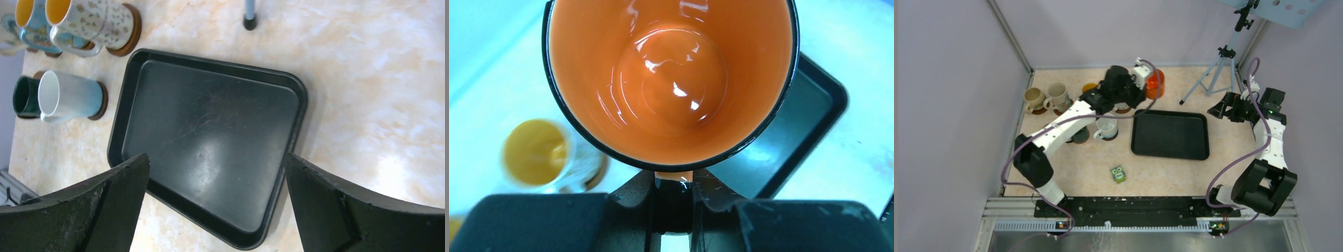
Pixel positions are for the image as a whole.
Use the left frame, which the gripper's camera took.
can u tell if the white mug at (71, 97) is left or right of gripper left
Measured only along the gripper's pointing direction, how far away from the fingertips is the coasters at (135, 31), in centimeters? roughly 35.4 centimeters
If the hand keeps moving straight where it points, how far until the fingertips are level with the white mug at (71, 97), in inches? roughly 9.6 inches
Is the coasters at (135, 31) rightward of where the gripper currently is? no
